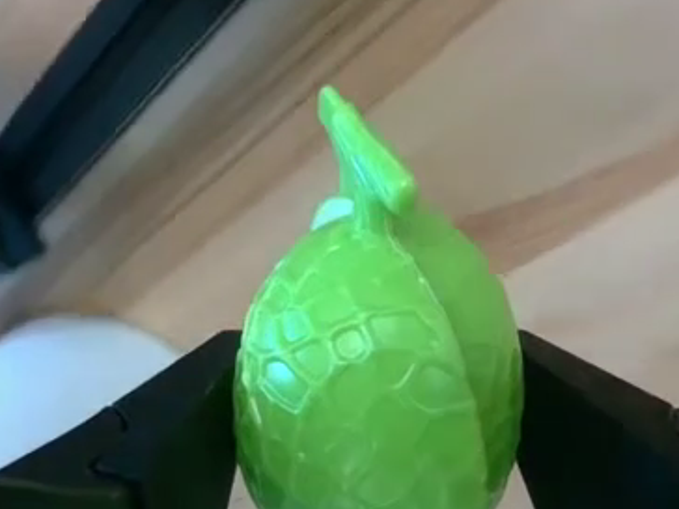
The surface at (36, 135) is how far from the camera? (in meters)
0.142 m.
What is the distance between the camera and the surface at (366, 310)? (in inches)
3.1 in.
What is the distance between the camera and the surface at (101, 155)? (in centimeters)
16.3 cm.
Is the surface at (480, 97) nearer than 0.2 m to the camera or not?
Yes.
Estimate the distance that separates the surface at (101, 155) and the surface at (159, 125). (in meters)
0.021 m.
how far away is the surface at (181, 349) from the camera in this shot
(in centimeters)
19.3 cm.
